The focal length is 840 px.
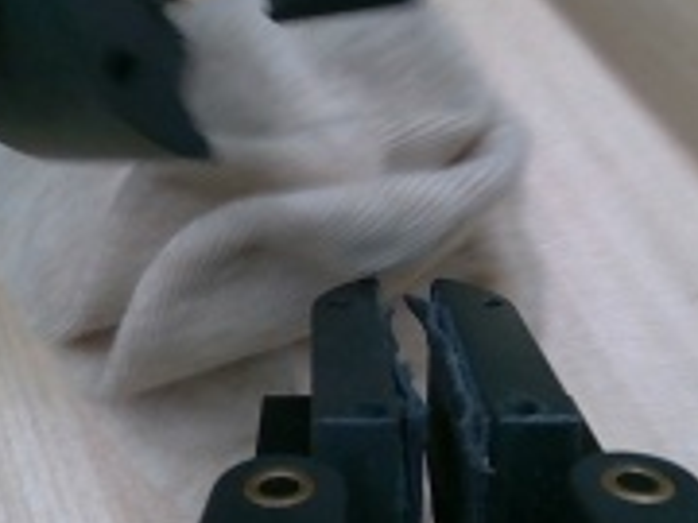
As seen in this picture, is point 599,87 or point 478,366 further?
point 599,87

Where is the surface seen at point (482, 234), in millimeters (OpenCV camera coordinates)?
(24, -5, 153)

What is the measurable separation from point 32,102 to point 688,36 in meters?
0.144

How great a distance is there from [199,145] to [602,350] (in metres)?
0.090

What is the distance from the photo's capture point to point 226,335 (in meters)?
0.118

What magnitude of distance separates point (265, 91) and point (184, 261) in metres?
0.038

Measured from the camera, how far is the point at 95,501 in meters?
0.132

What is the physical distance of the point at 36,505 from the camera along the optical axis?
0.132 m

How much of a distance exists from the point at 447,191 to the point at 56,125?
0.193 feet

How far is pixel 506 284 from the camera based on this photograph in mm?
148

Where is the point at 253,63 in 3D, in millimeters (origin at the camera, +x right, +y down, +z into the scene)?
(-16, -33, 142)

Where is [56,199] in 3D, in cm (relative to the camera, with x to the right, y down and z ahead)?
(-4.6, -1.0, 13.1)

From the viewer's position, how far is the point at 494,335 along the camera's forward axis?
0.251ft

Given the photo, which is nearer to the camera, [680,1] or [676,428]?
[676,428]

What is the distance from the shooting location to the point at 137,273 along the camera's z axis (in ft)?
0.402

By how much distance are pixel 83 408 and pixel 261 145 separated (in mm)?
54

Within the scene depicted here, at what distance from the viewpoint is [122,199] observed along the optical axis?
0.126m

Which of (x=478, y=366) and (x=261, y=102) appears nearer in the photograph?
(x=478, y=366)

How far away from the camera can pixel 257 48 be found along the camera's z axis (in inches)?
5.65

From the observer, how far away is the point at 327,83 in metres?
0.134

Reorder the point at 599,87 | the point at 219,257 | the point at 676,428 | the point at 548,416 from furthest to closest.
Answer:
1. the point at 599,87
2. the point at 676,428
3. the point at 219,257
4. the point at 548,416

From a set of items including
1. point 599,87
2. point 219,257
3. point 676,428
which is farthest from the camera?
point 599,87

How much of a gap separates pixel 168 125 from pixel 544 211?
0.097 meters
